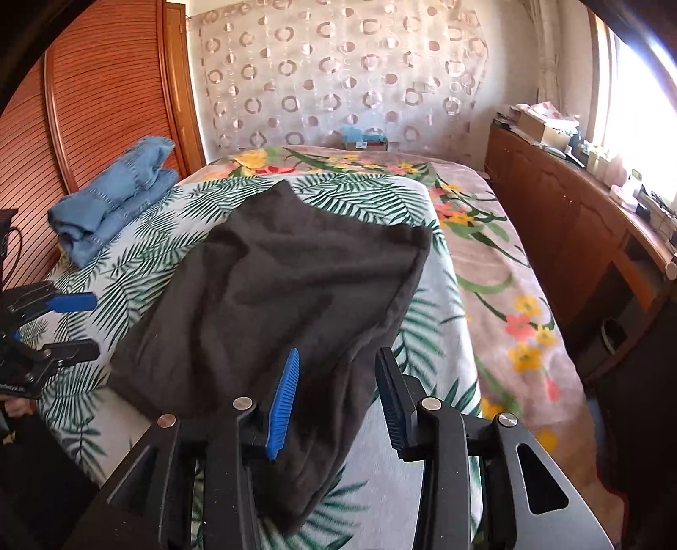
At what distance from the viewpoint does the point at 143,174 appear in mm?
340

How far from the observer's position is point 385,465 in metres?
0.122

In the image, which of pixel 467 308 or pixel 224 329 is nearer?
pixel 224 329

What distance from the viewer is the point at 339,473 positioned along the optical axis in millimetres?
120

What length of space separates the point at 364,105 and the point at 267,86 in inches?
30.69

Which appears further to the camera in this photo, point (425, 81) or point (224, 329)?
point (425, 81)

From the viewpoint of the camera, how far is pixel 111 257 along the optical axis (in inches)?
11.09

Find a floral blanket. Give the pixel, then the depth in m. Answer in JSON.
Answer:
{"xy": [499, 271], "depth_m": 0.618}

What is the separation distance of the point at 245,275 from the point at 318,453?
0.488 feet

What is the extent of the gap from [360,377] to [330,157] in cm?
133.1

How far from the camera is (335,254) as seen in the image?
238 mm

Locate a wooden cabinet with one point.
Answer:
[571,229]

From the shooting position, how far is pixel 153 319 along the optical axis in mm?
179

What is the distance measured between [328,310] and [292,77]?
6.940ft

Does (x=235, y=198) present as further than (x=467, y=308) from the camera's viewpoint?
No

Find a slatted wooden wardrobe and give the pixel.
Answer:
(85,106)

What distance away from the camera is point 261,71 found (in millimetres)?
1454

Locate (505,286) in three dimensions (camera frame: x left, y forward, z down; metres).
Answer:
(-0.435, 0.577, -0.015)

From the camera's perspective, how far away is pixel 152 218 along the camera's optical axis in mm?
351

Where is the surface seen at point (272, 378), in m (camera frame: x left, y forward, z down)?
(0.024, 0.093, 0.032)
